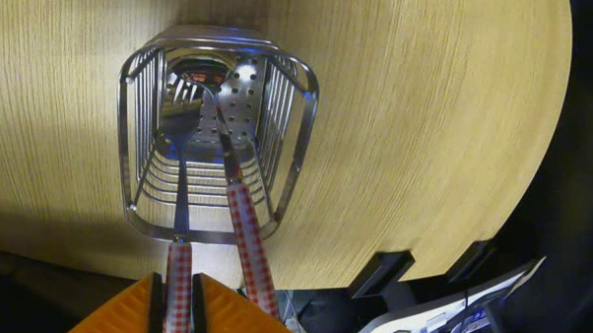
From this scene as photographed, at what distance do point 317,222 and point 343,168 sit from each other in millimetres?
65

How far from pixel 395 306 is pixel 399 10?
484mm

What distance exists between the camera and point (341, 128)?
0.240 m

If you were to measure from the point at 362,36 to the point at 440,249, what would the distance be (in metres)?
0.309

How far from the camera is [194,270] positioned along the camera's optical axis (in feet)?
1.022

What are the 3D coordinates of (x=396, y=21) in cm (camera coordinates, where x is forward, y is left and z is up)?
(19.9, -8.0, 11.0)

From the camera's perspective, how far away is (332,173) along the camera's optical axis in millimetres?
263

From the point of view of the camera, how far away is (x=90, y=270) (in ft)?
0.986

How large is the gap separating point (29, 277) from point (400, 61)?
1.430ft

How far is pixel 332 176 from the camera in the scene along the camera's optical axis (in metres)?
0.265

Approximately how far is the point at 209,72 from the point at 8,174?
0.733ft

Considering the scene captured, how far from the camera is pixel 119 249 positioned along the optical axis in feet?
0.925

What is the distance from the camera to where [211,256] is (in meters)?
0.301

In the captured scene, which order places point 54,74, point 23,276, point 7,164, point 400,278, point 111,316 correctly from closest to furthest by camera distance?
point 111,316, point 54,74, point 7,164, point 23,276, point 400,278

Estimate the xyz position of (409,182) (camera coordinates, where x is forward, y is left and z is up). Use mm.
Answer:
(287, -106, -18)

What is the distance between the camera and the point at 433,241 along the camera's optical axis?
356 millimetres

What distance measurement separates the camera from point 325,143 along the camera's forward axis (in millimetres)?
245

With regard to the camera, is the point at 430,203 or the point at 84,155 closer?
the point at 84,155

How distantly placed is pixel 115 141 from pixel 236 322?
0.184 metres

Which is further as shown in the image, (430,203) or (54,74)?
(430,203)

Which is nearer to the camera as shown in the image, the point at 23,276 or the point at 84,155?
the point at 84,155

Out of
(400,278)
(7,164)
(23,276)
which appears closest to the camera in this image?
(7,164)

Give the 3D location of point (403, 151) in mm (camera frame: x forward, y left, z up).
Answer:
(264, -92, 13)
